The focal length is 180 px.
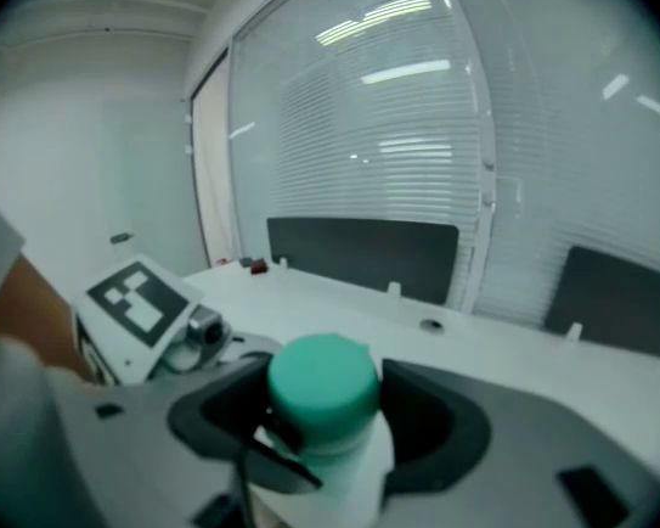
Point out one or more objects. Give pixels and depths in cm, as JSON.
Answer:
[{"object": "lid", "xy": [321, 381], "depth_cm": 6.9}]

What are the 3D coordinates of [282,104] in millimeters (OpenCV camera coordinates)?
(-205, -723, 660)

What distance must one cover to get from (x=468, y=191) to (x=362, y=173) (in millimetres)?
323

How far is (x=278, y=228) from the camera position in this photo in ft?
2.692

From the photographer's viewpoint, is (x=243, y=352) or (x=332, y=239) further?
(x=332, y=239)

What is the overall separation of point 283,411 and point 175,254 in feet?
6.912

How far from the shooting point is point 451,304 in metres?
0.495

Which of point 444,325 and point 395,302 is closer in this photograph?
point 444,325

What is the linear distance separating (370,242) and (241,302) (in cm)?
47.9

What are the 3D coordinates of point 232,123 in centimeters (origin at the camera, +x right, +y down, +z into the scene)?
(-59.5, -88.6, 89.9)

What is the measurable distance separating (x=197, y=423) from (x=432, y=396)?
0.239 feet

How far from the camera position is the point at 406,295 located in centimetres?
55.5

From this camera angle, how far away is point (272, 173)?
805 millimetres

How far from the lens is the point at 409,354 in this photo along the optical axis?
1.158 feet

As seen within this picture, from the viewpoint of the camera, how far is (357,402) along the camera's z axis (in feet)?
0.205

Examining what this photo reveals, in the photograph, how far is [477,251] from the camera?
0.422m

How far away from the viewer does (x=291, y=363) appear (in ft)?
0.253
